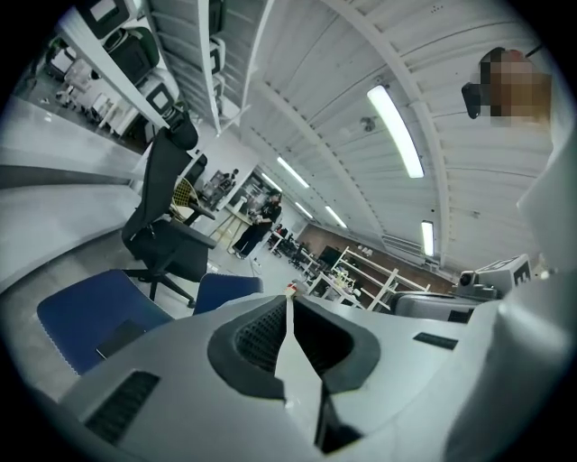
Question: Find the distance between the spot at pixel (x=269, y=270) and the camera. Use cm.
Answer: Close to 312.0 centimeters.

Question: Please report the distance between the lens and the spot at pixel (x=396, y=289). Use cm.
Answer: It's 312.7 centimeters away.

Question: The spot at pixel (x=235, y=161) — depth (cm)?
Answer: The depth is 457.3 centimeters.

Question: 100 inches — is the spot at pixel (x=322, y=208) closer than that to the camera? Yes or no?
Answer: no

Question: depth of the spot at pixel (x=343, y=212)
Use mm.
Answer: Estimated at 4692 millimeters.

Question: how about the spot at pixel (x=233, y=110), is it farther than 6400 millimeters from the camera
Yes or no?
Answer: no

